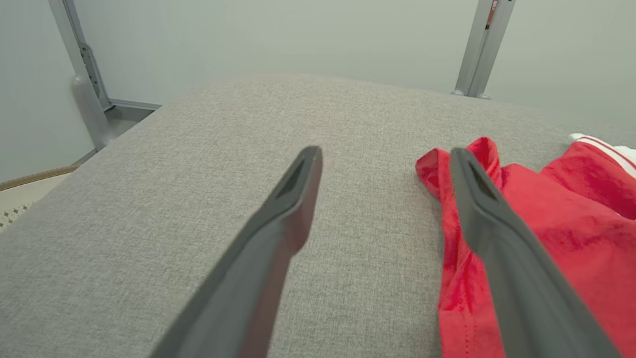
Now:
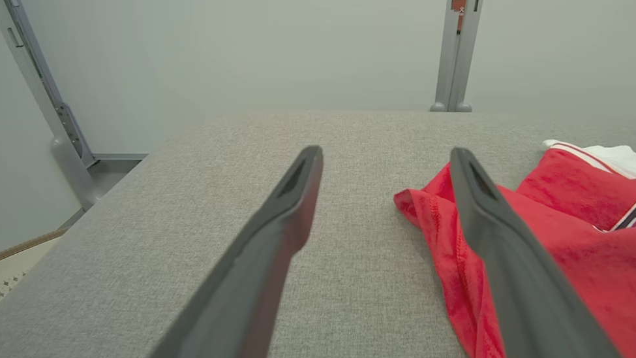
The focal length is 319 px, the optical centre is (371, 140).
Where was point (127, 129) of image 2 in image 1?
[145, 78]
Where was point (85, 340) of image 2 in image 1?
[103, 262]
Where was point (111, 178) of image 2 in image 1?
[124, 124]
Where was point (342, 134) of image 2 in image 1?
[367, 102]
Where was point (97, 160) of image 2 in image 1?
[113, 105]
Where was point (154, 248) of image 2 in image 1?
[175, 185]
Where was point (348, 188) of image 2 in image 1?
[371, 153]
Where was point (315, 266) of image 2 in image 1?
[335, 221]
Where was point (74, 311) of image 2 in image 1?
[92, 233]
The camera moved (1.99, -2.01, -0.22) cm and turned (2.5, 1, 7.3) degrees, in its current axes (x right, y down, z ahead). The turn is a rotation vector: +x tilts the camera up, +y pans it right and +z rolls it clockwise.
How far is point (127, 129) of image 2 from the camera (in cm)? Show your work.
Match in image 1: (145, 78)
Lens distortion: small
With the camera's turn undone = (145, 78) rotated by (-2.5, -1, -7.3) degrees = (133, 121)
Shift in y = 121 − 129 = -8 px, too small to triangulate
Estimated depth ≈ 84.5 cm
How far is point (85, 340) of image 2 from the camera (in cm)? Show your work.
Match in image 1: (103, 262)
Lens distortion: too large to triangulate
Estimated depth ≈ 19.2 cm
